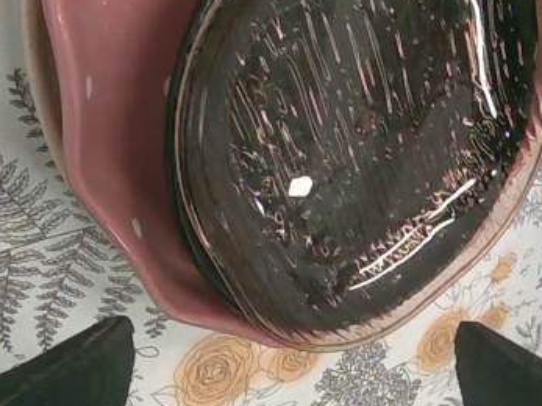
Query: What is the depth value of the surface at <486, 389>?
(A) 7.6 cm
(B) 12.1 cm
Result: B
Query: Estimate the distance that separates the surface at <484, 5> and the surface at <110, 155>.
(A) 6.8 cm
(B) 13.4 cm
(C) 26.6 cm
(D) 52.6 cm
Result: B
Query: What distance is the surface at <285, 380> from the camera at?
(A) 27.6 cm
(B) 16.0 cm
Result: A
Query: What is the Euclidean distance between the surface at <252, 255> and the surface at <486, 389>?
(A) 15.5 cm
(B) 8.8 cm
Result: B
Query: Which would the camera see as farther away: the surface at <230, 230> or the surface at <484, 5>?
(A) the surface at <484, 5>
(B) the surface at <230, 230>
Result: A
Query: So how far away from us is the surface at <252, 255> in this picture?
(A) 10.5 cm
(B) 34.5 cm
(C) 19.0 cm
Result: C
